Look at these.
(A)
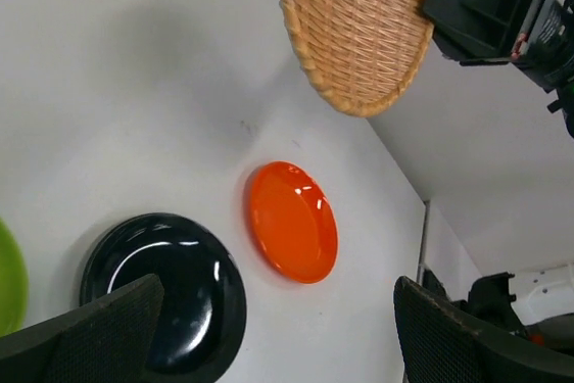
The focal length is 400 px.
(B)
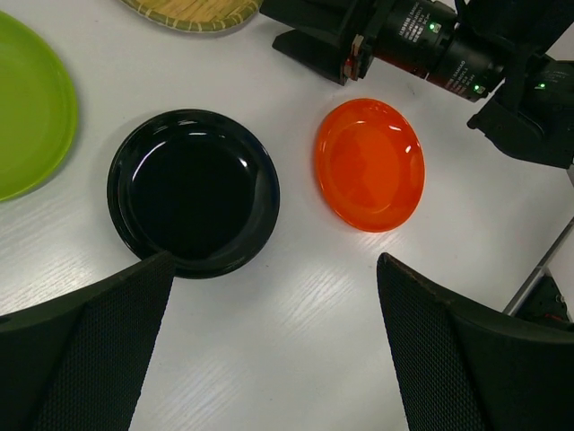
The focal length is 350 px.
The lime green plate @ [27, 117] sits 24.7 centimeters from the gripper's fingertips.
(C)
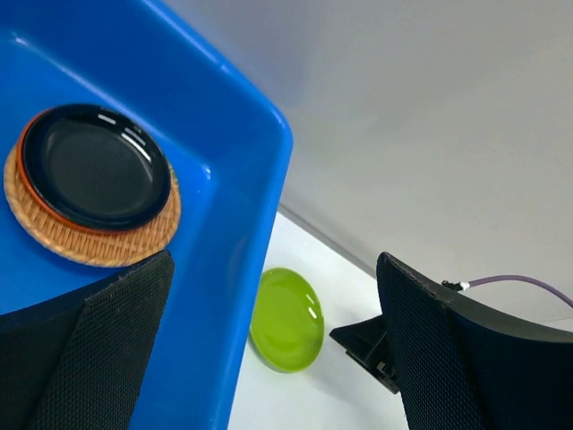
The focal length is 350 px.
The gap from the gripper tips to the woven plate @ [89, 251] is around 26.6 centimeters.
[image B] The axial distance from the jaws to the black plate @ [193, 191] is 13.8 centimeters.
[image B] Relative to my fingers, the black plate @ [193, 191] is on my left.
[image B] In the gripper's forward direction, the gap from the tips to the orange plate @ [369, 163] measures 22.6 centimeters.
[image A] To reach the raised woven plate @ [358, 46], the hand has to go right.
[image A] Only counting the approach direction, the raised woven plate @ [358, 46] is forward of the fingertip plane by 18.9 centimeters.
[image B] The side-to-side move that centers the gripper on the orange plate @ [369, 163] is 10.0 centimeters right.
